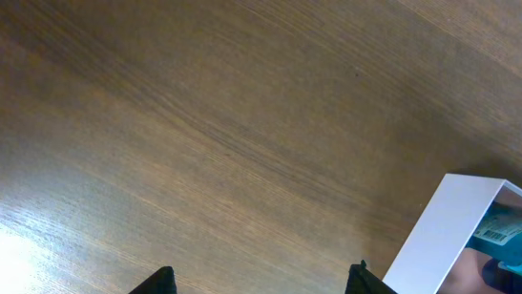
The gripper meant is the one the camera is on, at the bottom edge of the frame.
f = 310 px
How far ahead of the fingertips is the mouthwash bottle at pixel x=521, y=238, measured along the gripper's pointing direction? Answer: 7.1 inches
Would you say the mouthwash bottle at pixel x=521, y=238 is left or right of the gripper? Answer: right
